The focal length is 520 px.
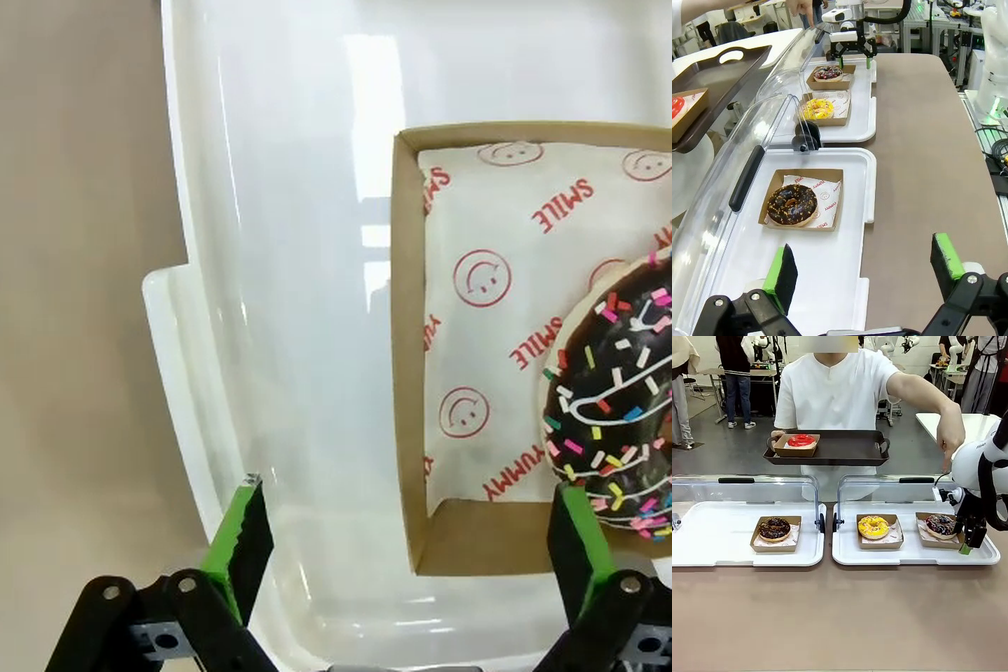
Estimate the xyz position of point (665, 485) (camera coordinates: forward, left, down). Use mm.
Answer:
(121, -92, 42)

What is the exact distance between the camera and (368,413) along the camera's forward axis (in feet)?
0.554

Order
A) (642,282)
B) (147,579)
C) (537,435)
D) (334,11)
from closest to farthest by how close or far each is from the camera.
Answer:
1. (642,282)
2. (334,11)
3. (537,435)
4. (147,579)

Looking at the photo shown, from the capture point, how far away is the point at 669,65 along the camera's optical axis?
0.127 metres

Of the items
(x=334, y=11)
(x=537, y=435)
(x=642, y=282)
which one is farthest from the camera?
(x=537, y=435)

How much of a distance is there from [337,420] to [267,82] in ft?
0.369

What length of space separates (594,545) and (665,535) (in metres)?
0.058

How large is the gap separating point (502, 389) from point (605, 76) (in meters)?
0.108

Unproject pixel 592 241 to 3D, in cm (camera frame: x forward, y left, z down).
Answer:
(14.5, -7.9, -3.0)

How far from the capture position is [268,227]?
0.160 metres

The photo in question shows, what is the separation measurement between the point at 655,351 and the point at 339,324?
0.310 ft

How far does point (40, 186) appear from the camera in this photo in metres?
0.175

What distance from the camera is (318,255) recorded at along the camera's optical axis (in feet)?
0.525

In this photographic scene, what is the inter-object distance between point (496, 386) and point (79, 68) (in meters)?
0.192

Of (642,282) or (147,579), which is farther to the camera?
(147,579)

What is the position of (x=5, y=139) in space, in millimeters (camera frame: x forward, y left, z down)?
(173, 139, -81)

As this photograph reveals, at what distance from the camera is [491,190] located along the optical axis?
0.482 feet

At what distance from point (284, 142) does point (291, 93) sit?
0.052ft

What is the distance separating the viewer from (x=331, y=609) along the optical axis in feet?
0.613

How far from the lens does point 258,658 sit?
0.075 meters

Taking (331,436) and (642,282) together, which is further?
(331,436)

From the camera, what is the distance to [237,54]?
0.488 ft
